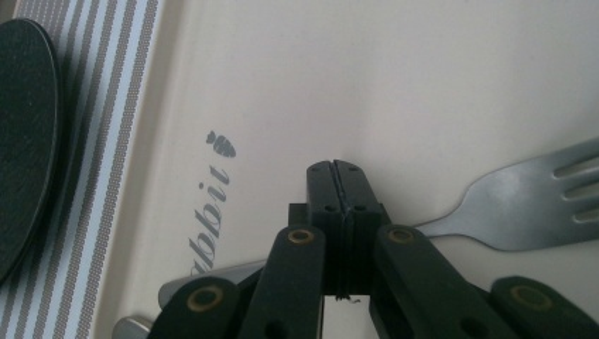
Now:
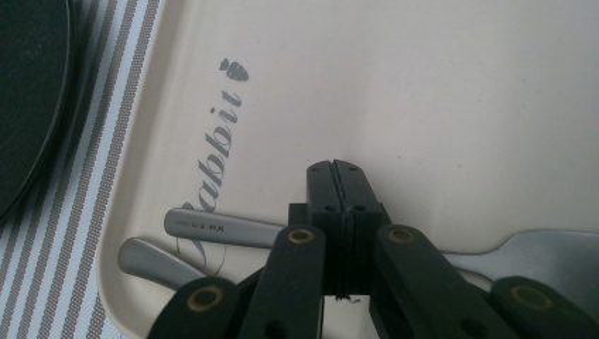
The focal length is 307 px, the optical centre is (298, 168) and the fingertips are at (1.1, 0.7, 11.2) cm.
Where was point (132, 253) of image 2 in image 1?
[125, 333]
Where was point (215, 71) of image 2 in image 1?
[202, 144]
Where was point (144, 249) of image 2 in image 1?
[136, 329]
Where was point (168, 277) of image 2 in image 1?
out of view
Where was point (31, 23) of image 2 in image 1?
[20, 77]
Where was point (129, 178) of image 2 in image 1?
[120, 254]
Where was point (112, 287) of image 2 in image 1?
out of view
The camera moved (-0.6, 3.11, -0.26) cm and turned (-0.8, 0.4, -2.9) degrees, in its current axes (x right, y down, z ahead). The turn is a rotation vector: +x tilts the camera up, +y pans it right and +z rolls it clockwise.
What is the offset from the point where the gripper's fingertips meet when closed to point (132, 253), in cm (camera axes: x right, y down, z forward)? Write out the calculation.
Match in image 1: (125, 333)
Lens distortion: small
Without the rotation = (125, 333) rotated by (0.8, -0.4, 2.9) degrees = (115, 319)
Parallax in y = 319 − 253 = 66 px
Pixels from centre = 319 − 168 = 151 px
Depth = (focal length × move down − pixels from centre × move ahead) / parallax = (307 × 3.11 − 151 × (-0.26)) / 66 = (954.77 − (-39.26)) / 66 = 994.03 / 66 = 15.1 cm
Right of the camera = (x − centre x) × depth / focal length = (132 − 298) × 15.1 / 307 = -8.2 cm
Down from the camera = (y − centre y) × depth / focal length = (253 − 168) × 15.1 / 307 = 4.2 cm
From the fingertips = (right, down, depth) − fingertips = (-8.2, 4.2, 15.1) − (1.1, 0.7, 11.2) = (-9.3, 3.5, 3.9) cm
Between the fingers? no
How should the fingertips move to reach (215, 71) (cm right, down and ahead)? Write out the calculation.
Match in image 1: (202, 144)
Lens distortion: small
Without the rotation = (202, 144) rotated by (0.8, -0.4, 2.9) degrees = (201, 135)
Parallax in y = 135 − 71 = 64 px
Pixels from centre = 135 − 168 = -33 px
Depth = (focal length × move down − pixels from centre × move ahead) / parallax = (307 × 3.11 − (-33) × (-0.26)) / 64 = (954.77 − 8.58) / 64 = 946.19 / 64 = 14.8 cm
Right of the camera = (x − centre x) × depth / focal length = (215 − 298) × 14.8 / 307 = -4.0 cm
Down from the camera = (y − centre y) × depth / focal length = (71 − 168) × 14.8 / 307 = -4.7 cm
From the fingertips = (right, down, depth) − fingertips = (-4.0, -4.7, 14.8) − (1.1, 0.7, 11.2) = (-5.1, -5.4, 3.6) cm
Between the fingers? no
